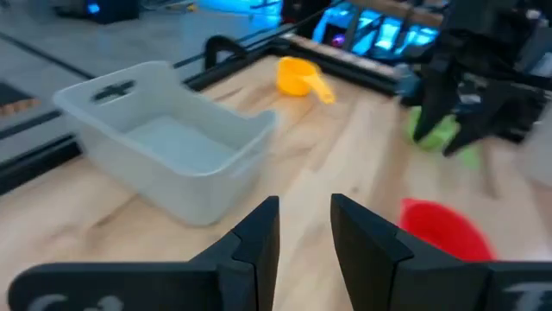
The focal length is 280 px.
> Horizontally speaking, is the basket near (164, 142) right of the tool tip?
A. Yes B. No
B.
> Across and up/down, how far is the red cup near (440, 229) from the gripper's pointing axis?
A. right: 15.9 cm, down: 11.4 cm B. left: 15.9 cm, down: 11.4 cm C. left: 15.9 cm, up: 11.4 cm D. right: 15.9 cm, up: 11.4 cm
A.
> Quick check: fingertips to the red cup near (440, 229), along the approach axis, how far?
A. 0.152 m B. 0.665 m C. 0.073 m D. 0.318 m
A.
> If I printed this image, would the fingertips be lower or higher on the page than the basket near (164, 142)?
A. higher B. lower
B.
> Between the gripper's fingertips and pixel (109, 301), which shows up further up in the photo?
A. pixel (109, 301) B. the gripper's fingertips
B.
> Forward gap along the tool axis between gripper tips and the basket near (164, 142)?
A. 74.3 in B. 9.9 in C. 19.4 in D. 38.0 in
B.
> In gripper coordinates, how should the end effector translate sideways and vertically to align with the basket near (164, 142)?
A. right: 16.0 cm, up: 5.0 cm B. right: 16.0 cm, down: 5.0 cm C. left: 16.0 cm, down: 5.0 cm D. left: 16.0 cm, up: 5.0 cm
C.
